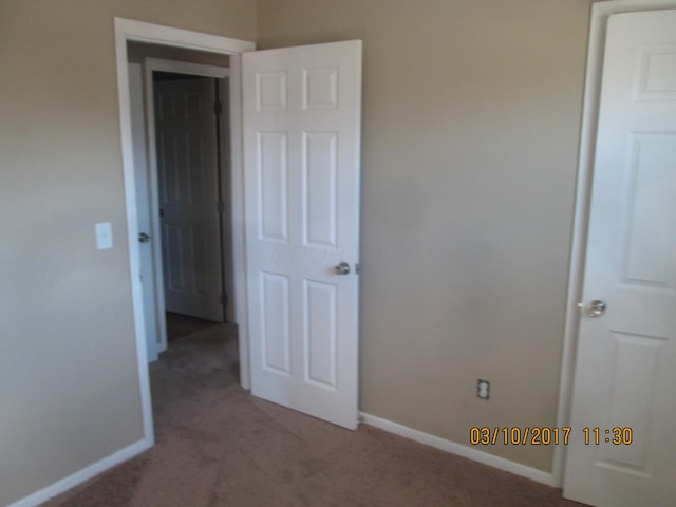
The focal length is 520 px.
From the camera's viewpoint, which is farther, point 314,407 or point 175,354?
point 175,354

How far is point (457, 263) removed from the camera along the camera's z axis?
2568 mm

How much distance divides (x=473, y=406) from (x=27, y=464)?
2086 mm

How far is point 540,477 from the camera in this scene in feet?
8.18

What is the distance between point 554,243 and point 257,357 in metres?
1.89

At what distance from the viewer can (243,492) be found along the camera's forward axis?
243cm

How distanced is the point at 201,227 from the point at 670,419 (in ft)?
12.4

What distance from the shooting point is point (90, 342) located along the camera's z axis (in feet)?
8.16

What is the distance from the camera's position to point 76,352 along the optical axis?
244 cm

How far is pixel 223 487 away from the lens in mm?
2469

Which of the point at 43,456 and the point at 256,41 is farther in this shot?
the point at 256,41

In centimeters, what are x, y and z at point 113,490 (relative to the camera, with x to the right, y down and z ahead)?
(-105, 111, 244)

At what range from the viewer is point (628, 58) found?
2.02 metres

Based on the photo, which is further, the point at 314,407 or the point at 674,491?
the point at 314,407

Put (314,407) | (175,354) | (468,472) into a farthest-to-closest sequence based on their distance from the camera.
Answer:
(175,354) → (314,407) → (468,472)

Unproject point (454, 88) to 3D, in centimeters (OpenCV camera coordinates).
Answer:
(55, -78, 245)

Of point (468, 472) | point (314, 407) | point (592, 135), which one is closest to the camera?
point (592, 135)

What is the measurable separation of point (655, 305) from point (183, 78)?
4.03m

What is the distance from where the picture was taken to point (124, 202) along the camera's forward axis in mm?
2562

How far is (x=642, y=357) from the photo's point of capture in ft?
7.12

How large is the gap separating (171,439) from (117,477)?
36cm

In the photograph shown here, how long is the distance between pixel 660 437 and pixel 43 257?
273 centimetres

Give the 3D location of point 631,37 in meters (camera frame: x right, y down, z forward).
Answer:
(1.12, -0.83, 2.01)
